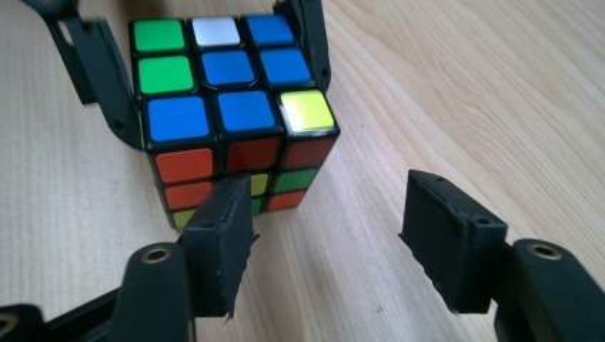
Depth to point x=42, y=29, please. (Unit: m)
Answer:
0.16
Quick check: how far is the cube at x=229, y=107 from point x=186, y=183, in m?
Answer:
0.03
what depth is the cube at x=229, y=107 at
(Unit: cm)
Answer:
8
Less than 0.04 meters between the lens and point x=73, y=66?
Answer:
No
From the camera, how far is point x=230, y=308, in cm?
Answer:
7
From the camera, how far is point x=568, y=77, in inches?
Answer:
10
